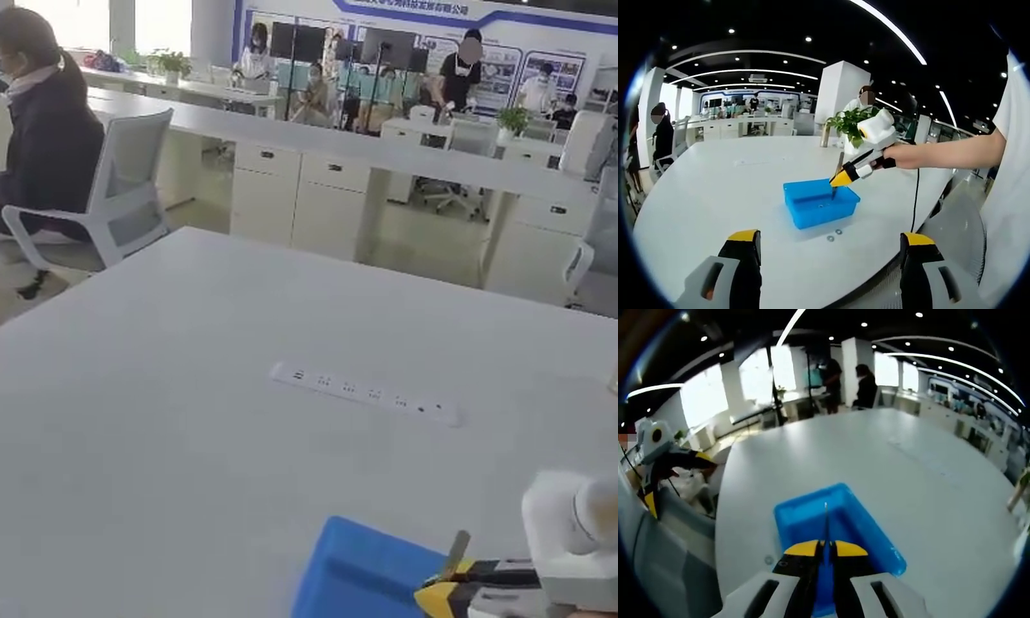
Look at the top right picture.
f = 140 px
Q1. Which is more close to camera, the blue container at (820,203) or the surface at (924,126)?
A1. The blue container at (820,203)

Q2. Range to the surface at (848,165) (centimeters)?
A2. 31.0 cm

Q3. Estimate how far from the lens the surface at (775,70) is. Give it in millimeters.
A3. 3429 mm

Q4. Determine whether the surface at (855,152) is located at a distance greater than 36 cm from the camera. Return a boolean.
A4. True

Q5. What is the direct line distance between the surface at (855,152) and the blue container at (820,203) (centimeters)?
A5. 57.4 cm

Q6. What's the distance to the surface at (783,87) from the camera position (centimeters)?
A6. 441.4 cm

